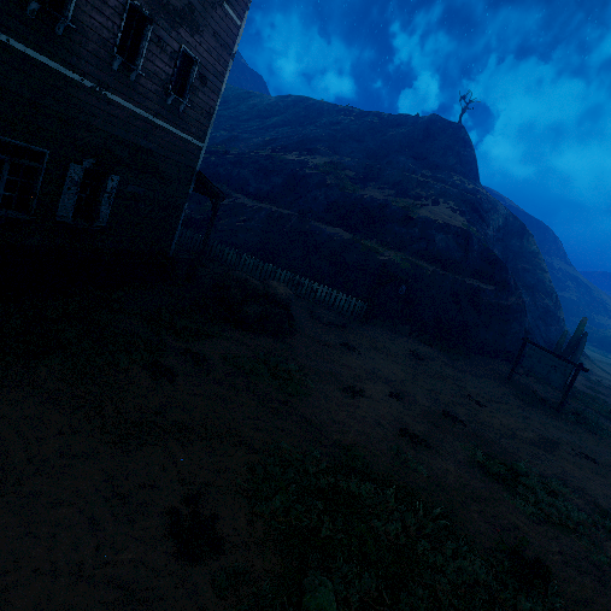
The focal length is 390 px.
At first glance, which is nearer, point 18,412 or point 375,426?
point 18,412

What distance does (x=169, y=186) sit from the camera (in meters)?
12.0

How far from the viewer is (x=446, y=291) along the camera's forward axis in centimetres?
2149

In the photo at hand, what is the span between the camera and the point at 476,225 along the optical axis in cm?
3045

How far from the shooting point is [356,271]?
21207 mm

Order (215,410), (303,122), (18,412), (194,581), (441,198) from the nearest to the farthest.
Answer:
(194,581)
(18,412)
(215,410)
(441,198)
(303,122)

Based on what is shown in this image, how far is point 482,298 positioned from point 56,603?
75.4ft

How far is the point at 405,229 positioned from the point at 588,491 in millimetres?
18079

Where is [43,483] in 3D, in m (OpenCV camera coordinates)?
(-3.03, 2.05, 4.71)

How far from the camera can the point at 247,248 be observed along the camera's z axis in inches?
885

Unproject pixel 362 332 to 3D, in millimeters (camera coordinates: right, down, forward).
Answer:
(2455, 1076, 16611)

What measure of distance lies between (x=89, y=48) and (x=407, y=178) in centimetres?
3014

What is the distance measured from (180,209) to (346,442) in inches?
370

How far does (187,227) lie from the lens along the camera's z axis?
77.1 ft

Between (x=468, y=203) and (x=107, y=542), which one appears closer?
(x=107, y=542)

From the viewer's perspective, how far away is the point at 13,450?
4.95 meters

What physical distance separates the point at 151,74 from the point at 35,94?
3.17 metres

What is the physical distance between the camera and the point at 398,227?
2531 centimetres

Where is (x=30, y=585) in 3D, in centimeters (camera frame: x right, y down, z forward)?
(-248, 251, 375)

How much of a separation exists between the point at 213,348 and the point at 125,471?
467 centimetres

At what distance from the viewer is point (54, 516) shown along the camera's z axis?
4430 mm

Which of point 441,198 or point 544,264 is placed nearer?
point 441,198

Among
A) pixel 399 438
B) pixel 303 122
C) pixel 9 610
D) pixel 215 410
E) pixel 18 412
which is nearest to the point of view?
pixel 9 610
